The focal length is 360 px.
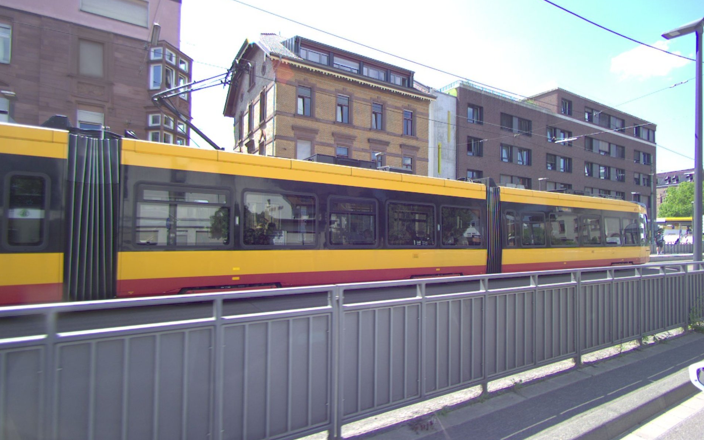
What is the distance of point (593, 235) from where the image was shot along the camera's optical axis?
15930 mm

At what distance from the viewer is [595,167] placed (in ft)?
149

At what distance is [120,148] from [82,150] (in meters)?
0.60

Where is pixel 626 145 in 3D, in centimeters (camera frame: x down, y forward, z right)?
(-961, 4888, 3704)

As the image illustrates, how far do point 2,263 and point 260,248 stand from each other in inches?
169

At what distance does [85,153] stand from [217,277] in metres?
3.28

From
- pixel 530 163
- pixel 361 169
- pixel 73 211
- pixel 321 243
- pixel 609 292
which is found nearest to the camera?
pixel 609 292

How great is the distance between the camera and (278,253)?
27.7 ft

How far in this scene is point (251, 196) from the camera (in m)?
10.6

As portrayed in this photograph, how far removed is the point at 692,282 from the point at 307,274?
23.3 ft

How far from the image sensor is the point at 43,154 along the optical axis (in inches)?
250

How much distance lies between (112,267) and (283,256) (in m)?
3.34

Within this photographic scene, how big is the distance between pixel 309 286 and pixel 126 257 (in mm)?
4718

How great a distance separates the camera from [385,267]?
10.0 meters

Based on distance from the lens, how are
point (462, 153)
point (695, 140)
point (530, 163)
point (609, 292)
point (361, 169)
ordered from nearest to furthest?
point (609, 292)
point (695, 140)
point (361, 169)
point (462, 153)
point (530, 163)

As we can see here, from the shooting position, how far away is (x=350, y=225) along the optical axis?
32.0 feet

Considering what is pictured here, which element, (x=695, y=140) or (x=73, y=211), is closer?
(x=695, y=140)

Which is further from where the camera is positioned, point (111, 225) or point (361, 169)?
point (361, 169)

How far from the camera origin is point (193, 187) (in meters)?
7.55

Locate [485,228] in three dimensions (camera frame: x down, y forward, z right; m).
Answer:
(0.28, 12.29, 4.52)

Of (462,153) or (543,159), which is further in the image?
(543,159)

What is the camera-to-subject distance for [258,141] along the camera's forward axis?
26.5 m

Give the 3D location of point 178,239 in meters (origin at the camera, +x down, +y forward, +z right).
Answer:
(0.38, 7.28, -3.46)
